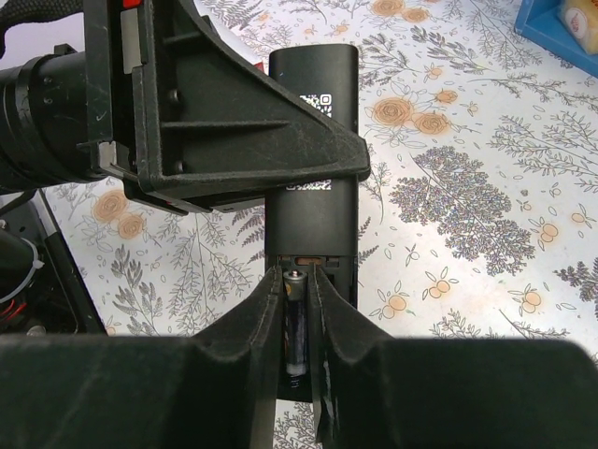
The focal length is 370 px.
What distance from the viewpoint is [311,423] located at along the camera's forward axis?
0.806ft

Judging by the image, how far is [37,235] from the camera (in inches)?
14.43

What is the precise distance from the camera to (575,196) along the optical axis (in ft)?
0.949

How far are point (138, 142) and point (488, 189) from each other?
0.278m

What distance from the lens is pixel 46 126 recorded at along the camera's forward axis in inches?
6.03

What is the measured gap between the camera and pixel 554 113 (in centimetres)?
33.1

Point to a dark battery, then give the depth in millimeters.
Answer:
(295, 322), 135 millimeters

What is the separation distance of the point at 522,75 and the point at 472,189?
0.150 meters

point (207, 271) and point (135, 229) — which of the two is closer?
point (207, 271)

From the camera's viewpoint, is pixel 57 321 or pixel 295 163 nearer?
pixel 295 163

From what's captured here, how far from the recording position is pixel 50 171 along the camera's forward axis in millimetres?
166

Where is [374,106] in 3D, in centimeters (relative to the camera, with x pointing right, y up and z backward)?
(7.7, 12.5, -37.6)

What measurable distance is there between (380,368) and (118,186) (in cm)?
40.7

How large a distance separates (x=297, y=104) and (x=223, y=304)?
7.87 inches

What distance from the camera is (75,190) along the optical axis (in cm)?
39.5

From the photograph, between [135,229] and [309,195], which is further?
[135,229]

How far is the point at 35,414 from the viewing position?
0.030 meters

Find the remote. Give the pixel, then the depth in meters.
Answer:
[313,220], 0.147 meters

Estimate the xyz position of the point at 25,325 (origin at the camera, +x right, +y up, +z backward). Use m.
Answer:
(-0.240, -0.085, -0.319)
